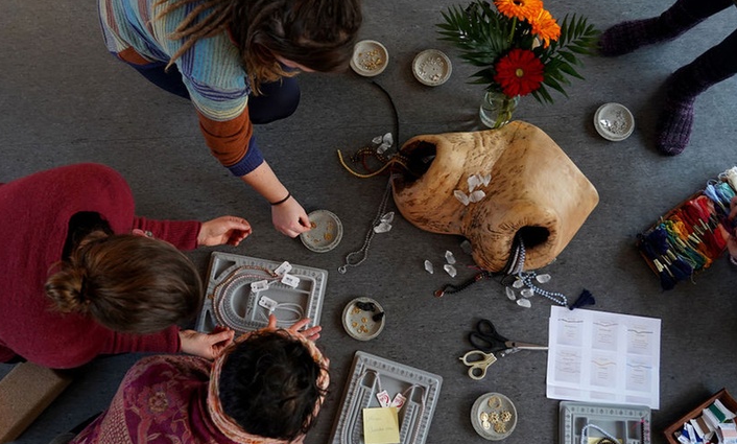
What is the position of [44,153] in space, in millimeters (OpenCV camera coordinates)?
(-1186, -252, 2007)

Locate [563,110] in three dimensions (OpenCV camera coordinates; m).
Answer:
(0.74, -0.42, 2.11)

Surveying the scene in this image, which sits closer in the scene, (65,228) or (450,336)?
(65,228)

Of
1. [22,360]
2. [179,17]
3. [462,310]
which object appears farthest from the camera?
[462,310]

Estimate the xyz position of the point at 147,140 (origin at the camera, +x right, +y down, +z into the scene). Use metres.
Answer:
(-0.81, -0.30, 2.02)

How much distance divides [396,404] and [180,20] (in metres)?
1.33

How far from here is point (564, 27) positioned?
5.42 ft

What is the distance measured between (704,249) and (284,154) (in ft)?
4.96

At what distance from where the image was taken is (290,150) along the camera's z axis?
203 cm

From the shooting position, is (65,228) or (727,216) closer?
(65,228)

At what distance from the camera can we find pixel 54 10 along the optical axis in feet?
6.96

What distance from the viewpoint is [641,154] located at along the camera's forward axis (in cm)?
210

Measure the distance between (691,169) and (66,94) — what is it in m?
2.35

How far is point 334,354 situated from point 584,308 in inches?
34.6

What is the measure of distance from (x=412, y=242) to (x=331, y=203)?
0.32 meters

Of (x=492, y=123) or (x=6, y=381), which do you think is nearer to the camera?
(x=6, y=381)

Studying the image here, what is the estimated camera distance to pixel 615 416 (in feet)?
6.09

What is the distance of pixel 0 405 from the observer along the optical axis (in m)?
1.65

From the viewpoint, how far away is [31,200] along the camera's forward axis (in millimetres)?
1099

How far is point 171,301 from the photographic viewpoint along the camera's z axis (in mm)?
1079

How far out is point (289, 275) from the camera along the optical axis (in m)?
1.88

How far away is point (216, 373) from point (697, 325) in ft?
5.58

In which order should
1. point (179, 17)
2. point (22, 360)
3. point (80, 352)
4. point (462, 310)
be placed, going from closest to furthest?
point (179, 17) < point (80, 352) < point (22, 360) < point (462, 310)
